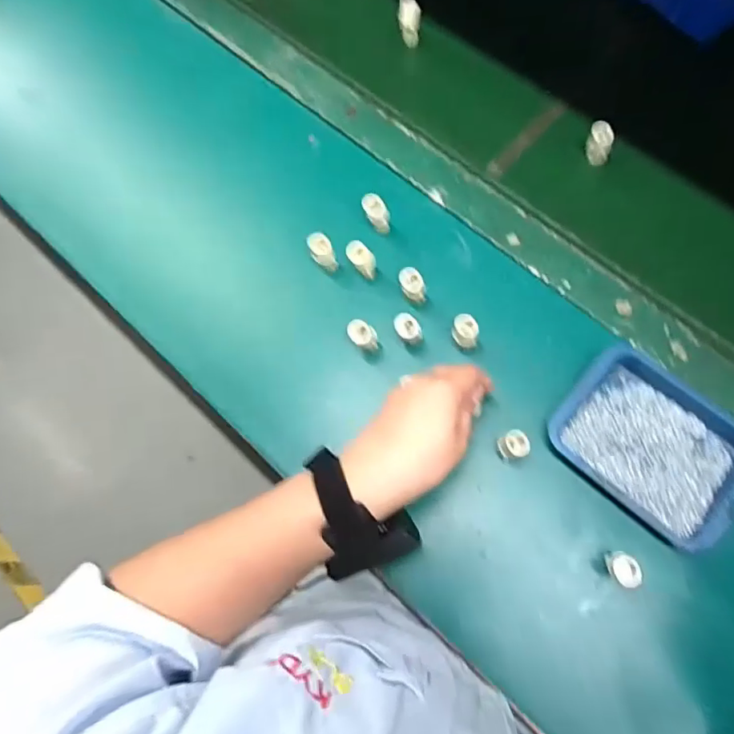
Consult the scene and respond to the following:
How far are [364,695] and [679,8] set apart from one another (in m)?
0.769

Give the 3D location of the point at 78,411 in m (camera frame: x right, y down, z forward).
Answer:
(-1.032, 0.162, 2.013)

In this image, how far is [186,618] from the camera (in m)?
0.354

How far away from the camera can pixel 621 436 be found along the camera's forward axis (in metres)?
0.437

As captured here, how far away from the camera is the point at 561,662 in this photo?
40.1cm

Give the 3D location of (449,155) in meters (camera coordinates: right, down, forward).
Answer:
(0.093, -0.232, 0.562)

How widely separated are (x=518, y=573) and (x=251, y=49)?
2.137ft

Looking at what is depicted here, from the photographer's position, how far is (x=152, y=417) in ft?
3.924

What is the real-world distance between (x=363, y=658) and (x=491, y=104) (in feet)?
1.912

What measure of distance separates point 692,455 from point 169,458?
107.1 centimetres

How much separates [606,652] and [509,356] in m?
0.260

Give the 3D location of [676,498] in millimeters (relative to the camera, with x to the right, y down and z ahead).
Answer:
(261, 111, 408)

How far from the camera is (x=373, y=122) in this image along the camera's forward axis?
23.13 inches

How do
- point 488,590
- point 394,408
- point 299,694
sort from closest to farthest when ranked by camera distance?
point 299,694
point 394,408
point 488,590

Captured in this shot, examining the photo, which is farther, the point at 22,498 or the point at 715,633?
the point at 22,498

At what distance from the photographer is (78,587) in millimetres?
324

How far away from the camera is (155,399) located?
1193mm

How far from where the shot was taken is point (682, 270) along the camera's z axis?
0.519m

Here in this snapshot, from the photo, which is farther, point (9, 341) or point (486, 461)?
point (9, 341)

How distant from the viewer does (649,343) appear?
0.462 meters

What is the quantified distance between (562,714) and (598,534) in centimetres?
13.9

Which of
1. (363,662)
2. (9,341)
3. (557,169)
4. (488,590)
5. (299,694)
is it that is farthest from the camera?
(9,341)

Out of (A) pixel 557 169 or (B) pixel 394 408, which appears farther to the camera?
(A) pixel 557 169
